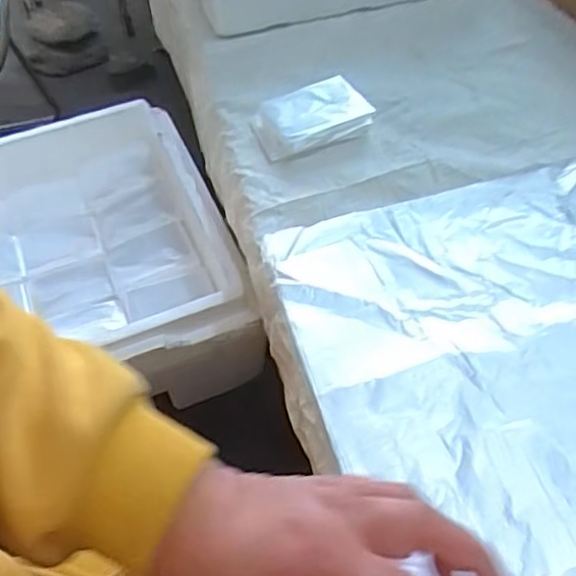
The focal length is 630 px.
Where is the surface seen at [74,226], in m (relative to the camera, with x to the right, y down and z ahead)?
(-0.230, -0.066, 0.677)

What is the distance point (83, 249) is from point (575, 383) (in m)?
0.477

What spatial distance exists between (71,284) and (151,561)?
0.391 meters

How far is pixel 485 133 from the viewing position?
554 mm

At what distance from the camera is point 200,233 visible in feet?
1.900

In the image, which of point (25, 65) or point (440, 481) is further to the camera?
point (25, 65)

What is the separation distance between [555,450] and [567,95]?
347mm

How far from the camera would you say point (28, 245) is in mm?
660

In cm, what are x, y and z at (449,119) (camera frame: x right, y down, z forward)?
(14.2, -14.8, 56.5)

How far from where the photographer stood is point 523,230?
48.0 cm

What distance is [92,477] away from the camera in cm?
28.3

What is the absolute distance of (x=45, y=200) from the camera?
0.705m

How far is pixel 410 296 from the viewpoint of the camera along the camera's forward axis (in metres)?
0.448

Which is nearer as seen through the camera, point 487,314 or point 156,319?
point 487,314

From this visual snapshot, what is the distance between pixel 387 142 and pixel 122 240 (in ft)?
0.936

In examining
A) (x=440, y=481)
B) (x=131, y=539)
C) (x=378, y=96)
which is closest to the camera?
(x=131, y=539)

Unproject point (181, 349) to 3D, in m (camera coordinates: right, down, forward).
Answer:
(-0.090, 0.052, 0.535)

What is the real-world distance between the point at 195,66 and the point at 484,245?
1.157 ft

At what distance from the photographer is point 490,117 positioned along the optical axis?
565mm

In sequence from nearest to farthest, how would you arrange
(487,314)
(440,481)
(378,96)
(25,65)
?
(440,481), (487,314), (378,96), (25,65)

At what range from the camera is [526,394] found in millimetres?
396

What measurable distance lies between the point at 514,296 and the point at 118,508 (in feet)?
0.977
